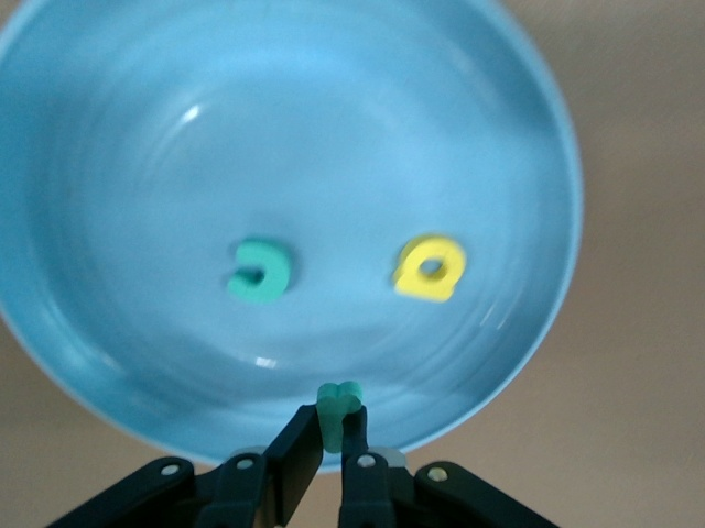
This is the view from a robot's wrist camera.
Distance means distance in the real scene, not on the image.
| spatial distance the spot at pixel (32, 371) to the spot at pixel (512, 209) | 212mm. |
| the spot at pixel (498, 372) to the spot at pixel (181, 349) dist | 132mm. |
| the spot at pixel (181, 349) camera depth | 179mm. |
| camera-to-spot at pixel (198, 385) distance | 184mm. |
